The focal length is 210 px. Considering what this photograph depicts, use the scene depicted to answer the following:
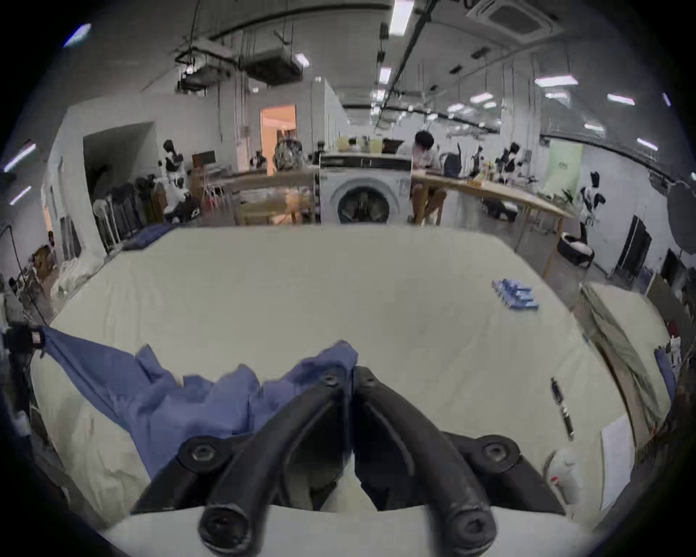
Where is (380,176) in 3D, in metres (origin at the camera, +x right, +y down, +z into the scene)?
(0.203, -0.645, 1.192)

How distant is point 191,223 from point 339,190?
3095 millimetres

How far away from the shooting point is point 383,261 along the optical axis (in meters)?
0.610

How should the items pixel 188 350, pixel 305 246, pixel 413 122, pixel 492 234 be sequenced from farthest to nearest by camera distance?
pixel 413 122 → pixel 492 234 → pixel 305 246 → pixel 188 350

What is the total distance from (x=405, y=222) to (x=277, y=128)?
20.014 ft

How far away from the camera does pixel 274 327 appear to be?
0.397 meters

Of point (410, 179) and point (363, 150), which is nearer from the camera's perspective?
point (410, 179)

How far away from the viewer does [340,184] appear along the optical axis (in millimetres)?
1245

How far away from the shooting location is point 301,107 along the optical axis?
451.9 cm

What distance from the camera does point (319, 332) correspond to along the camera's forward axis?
389 mm

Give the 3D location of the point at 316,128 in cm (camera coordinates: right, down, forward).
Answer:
(-91.4, -433.7, 491.1)

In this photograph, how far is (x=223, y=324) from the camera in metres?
0.393

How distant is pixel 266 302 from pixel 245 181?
128.8 centimetres

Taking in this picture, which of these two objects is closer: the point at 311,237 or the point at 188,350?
the point at 188,350

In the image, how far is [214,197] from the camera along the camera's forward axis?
3.640 m

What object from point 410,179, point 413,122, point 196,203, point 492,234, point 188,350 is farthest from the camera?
point 413,122

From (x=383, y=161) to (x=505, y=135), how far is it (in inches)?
245.68

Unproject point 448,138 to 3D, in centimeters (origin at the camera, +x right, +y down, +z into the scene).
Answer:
(375.4, -520.5, 591.2)

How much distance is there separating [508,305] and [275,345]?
1.878 ft

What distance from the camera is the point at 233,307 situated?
435 mm

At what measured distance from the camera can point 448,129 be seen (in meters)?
5.770

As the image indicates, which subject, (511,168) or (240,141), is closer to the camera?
(511,168)

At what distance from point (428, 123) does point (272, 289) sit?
8.441 m
